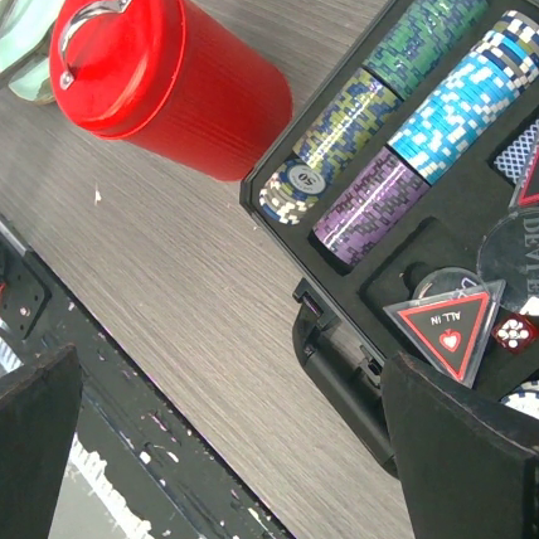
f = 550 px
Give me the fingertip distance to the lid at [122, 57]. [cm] 25.0 centimetres.
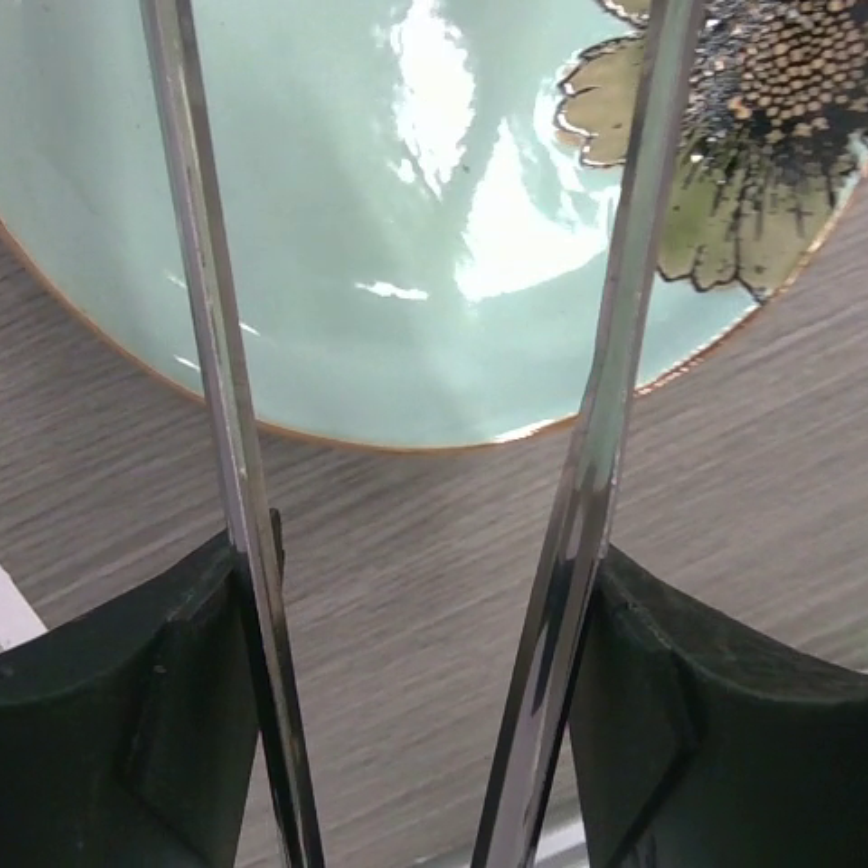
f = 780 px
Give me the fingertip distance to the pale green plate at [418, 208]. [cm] 7.0 centimetres.
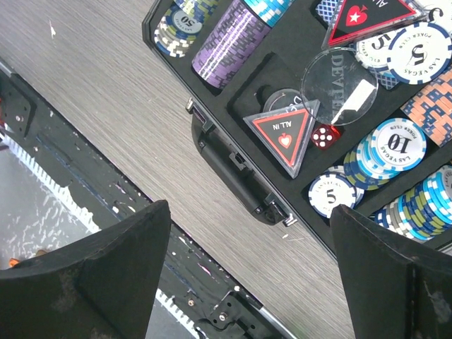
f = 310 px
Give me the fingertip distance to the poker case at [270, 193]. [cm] 14.0 centimetres.
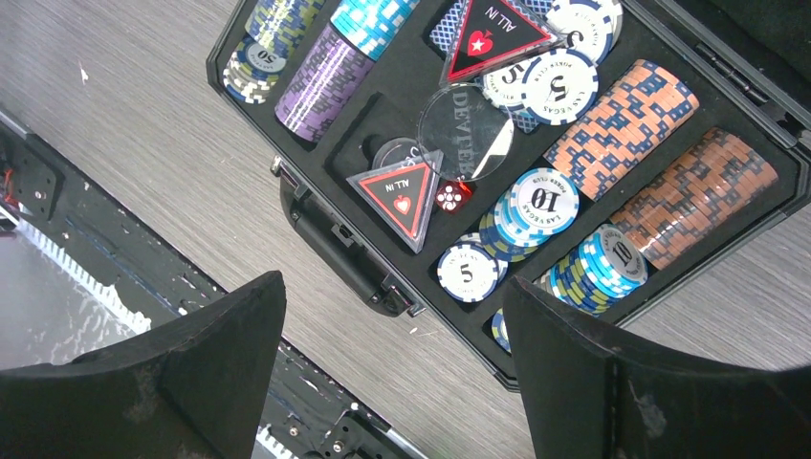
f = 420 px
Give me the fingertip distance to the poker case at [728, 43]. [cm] 20.4 centimetres.
